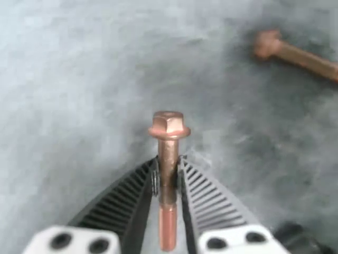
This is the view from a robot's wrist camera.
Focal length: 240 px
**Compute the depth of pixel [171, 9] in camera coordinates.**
6.1 inches

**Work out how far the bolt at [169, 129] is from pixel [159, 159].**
0.8 inches

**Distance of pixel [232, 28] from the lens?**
5.8 inches

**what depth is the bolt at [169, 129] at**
4.7 inches

